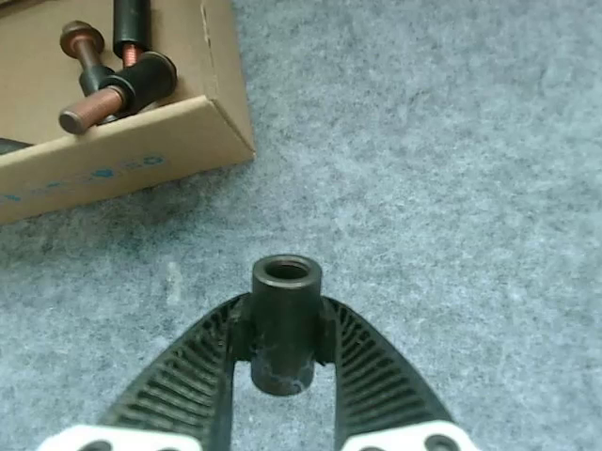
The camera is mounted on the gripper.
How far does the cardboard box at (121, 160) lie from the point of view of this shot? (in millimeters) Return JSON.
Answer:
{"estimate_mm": 174}
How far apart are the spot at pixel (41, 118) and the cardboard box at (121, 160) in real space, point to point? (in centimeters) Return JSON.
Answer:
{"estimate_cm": 8.8}
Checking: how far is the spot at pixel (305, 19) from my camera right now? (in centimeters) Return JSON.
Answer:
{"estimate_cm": 21.0}
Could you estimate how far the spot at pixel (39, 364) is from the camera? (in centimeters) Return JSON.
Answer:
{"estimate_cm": 19.5}
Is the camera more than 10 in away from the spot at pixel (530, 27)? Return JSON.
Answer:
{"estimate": false}
